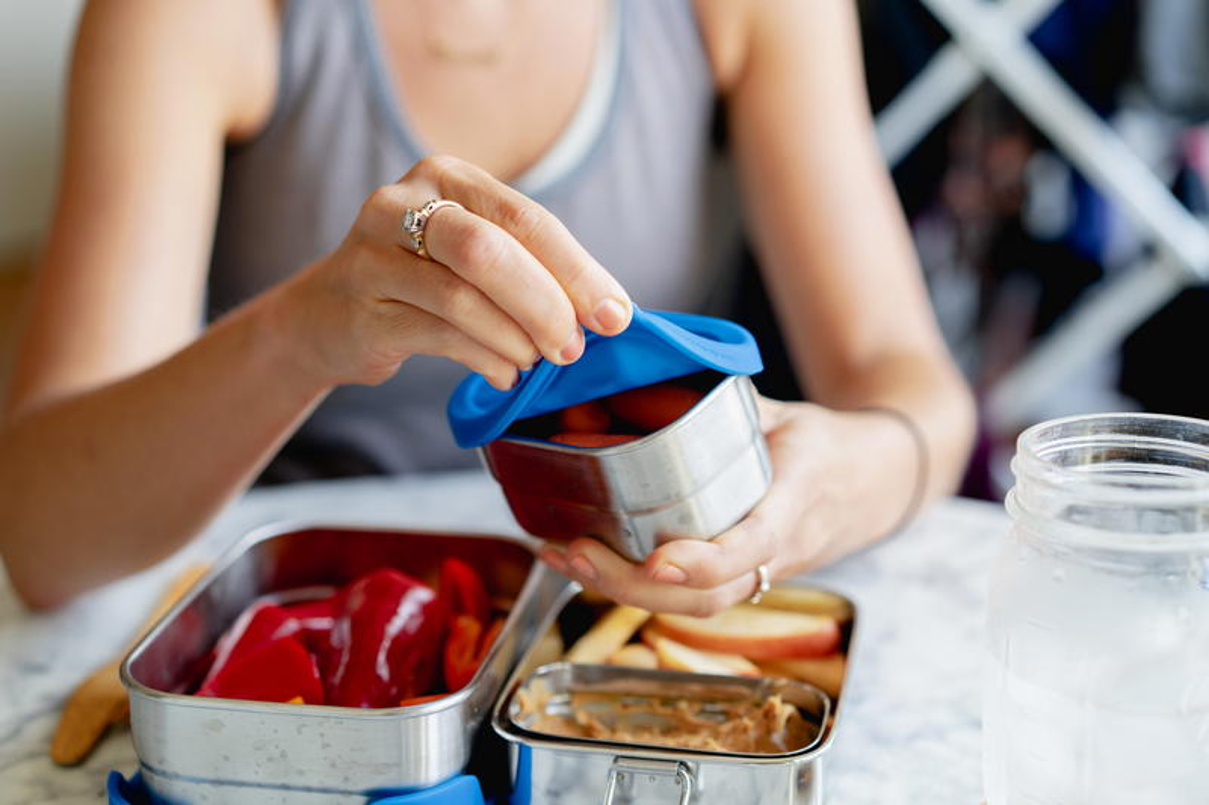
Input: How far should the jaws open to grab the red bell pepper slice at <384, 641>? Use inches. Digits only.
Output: 1.6
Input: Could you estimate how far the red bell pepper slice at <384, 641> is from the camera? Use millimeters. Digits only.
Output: 664
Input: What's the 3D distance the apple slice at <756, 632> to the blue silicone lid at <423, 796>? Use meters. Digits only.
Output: 0.166
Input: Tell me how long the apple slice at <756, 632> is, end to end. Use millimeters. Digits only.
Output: 71
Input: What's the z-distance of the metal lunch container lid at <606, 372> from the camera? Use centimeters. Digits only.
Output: 61.9
